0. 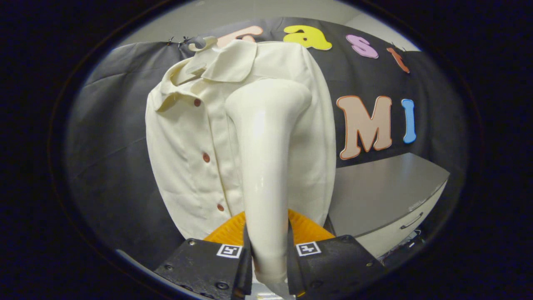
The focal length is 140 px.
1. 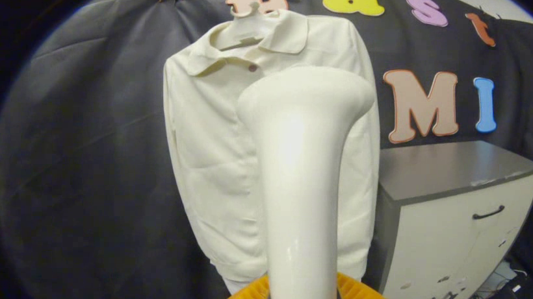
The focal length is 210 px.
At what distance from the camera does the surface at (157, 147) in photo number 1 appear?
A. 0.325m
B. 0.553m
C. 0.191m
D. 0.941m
B. 0.553m
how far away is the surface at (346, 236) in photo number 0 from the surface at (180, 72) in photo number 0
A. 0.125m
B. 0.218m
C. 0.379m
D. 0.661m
C. 0.379m
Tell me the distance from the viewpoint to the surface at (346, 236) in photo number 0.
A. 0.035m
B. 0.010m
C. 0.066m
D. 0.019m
C. 0.066m
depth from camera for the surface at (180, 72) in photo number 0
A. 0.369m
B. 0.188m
B. 0.188m
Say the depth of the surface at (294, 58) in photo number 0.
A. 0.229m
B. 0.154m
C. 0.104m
B. 0.154m
